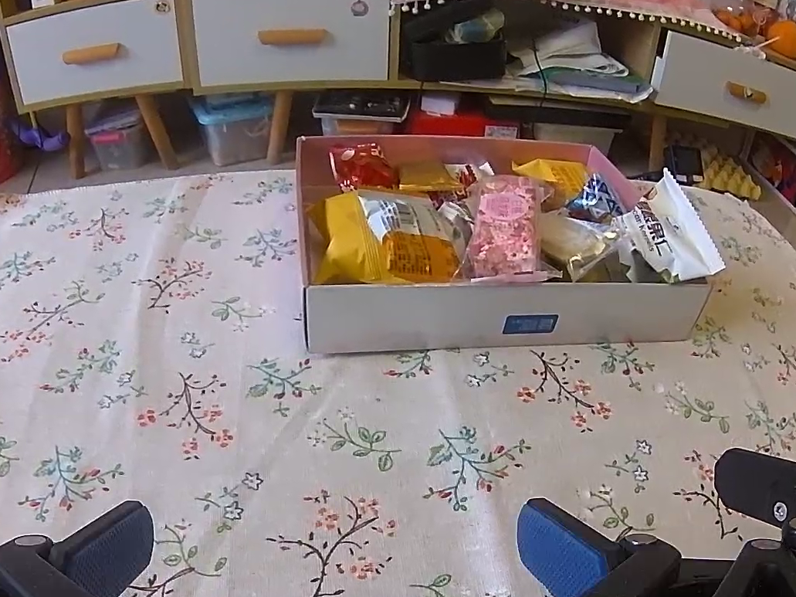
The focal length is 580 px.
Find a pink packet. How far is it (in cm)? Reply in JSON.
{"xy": [506, 217], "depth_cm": 30.0}
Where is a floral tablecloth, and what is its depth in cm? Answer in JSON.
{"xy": [104, 360], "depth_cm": 32.9}
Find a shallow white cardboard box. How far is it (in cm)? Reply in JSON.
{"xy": [506, 321], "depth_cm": 31.2}
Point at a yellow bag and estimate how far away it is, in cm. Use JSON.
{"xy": [382, 232], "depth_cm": 30.7}
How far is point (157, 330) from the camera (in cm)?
34.6
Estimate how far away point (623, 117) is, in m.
1.07
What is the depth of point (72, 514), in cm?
25.5
